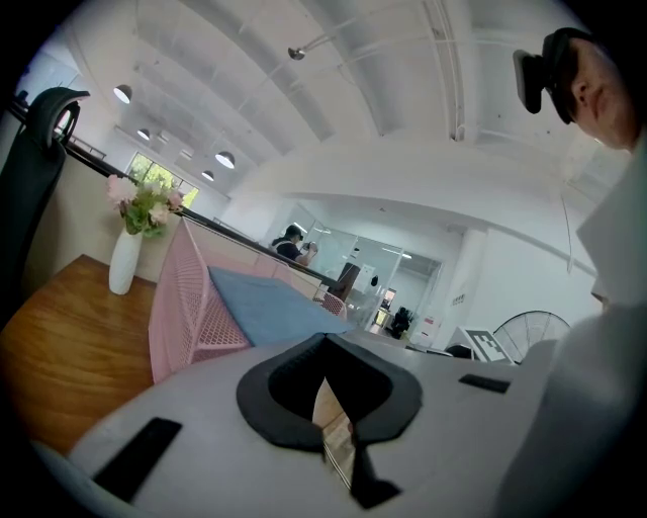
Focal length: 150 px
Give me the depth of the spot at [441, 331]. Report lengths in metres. Maybe 1.525 m.
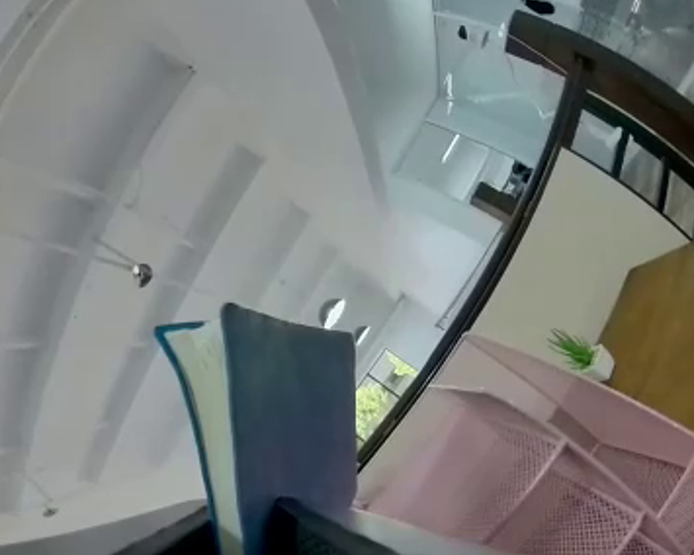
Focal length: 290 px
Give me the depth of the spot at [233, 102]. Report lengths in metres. Maybe 2.476 m.
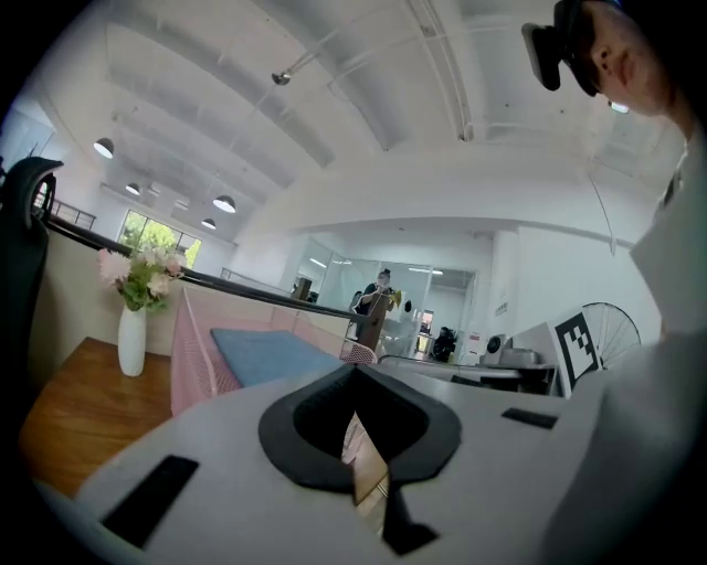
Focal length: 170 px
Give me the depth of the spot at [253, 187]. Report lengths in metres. Maybe 3.833 m.
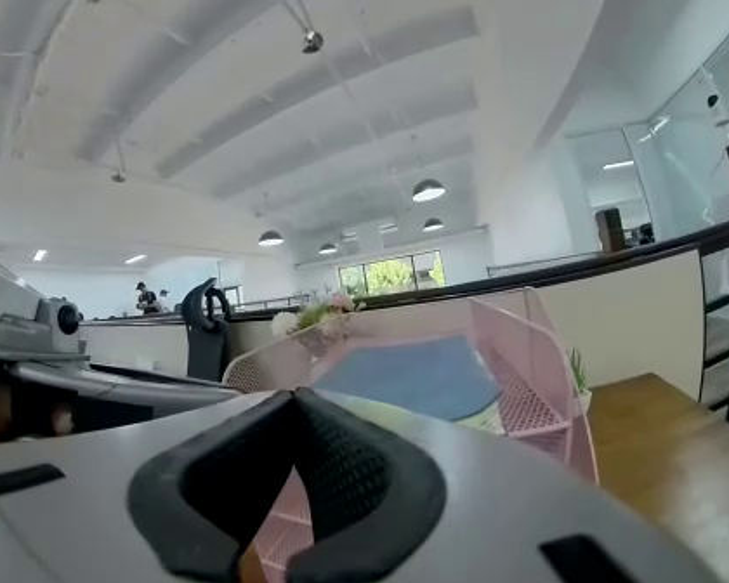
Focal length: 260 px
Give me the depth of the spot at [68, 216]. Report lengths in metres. Maybe 2.450 m.
